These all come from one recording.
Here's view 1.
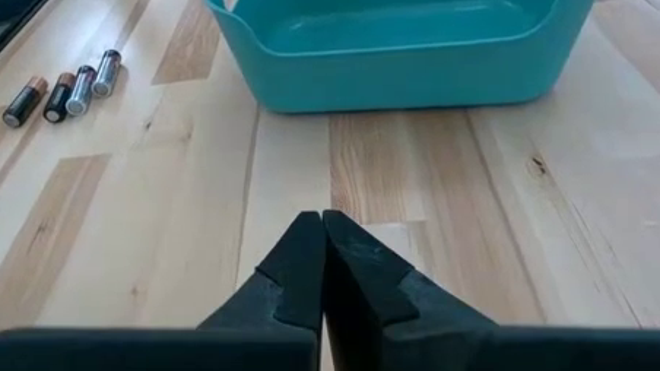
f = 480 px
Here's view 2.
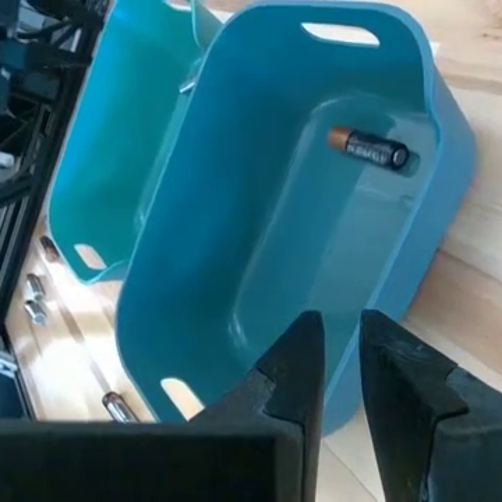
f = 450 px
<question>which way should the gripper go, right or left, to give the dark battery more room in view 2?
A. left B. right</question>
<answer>A.</answer>
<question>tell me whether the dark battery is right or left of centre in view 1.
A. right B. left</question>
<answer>B.</answer>
